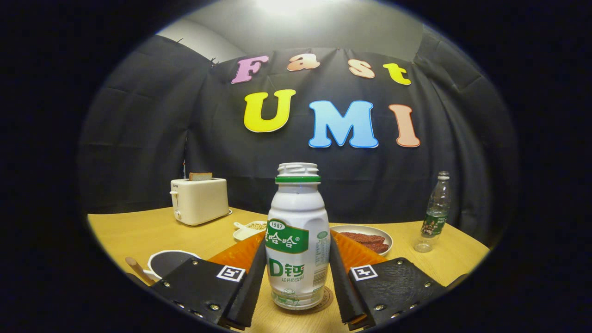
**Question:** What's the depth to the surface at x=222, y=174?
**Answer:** 76.8 centimeters

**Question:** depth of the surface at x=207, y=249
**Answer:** 26.6 centimeters

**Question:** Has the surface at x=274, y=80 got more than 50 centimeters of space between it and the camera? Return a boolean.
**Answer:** true

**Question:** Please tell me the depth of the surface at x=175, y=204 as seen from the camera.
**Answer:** 36.8 centimeters

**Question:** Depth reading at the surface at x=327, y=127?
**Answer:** 69.0 centimeters

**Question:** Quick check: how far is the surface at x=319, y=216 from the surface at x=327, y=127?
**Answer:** 65.9 centimeters

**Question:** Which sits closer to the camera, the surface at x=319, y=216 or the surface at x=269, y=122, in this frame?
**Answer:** the surface at x=319, y=216

